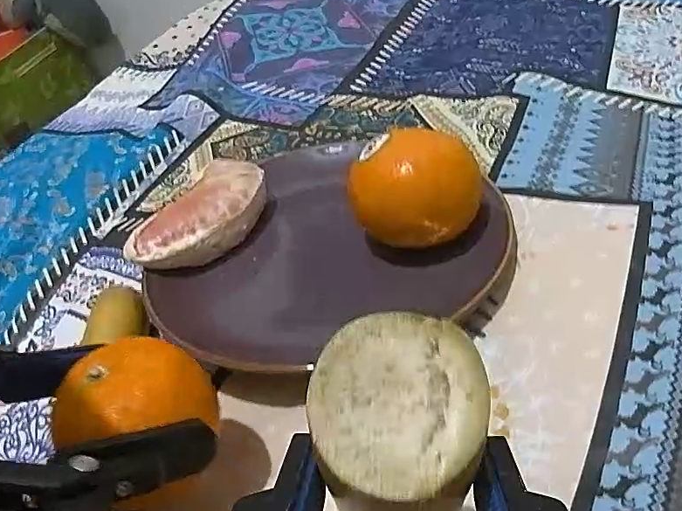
the small orange at pixel (416,182) width, estimated:
7 cm
the dark round plate observed depth:
26 cm
depth of the small orange at pixel (416,182):
24 cm
